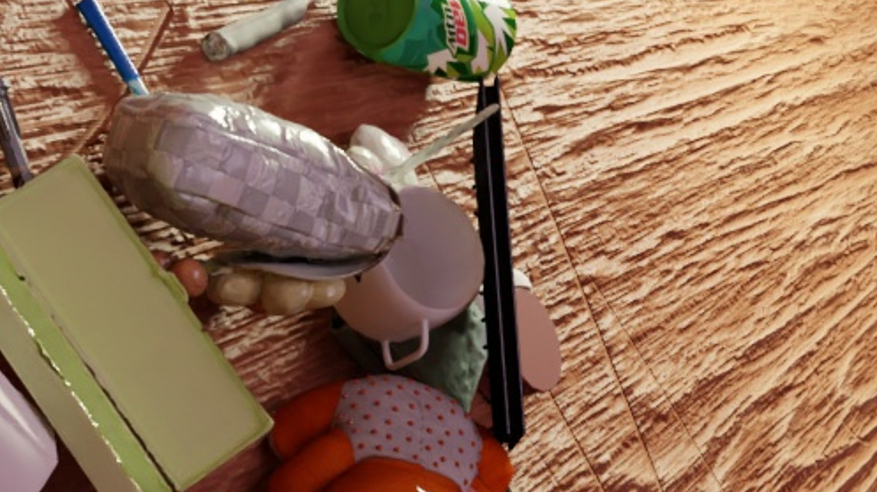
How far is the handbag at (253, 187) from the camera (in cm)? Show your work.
Endpoints: (109, 124), (399, 235)
Real span ≈ 18.7 cm
Span in the image = √((399 - 109)² + (235 - 124)²) = 311 px
Focal length ≈ 1620 px
Depth = focal length × real span / span in the image = 1620 × 18.7 / 311 = 97.4 cm
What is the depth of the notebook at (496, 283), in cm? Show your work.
Endpoints: (482, 83), (510, 446)
Real span ≈ 24.9 cm
Span in the image = √((510 - 482)² + (446 - 83)²) = 364 px
Depth = focal length × real span / span in the image = 1620 × 24.9 / 364 = 110.8 cm
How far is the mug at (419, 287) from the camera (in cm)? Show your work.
Endpoints: (469, 216), (387, 368)
Real span ≈ 11.3 cm
Span in the image = √((469 - 387)² + (368 - 216)²) = 173 px
Depth = focal length × real span / span in the image = 1620 × 11.3 / 173 = 105.8 cm
